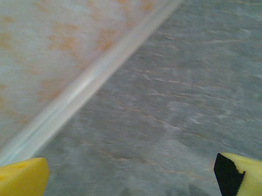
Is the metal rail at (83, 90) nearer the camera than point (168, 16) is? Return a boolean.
True
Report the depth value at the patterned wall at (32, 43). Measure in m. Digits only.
0.240
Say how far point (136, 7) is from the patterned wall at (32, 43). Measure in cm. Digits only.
22.8
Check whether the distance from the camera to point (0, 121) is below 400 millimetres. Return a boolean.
True
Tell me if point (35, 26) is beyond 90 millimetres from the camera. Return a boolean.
True
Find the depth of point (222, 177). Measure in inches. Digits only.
3.4
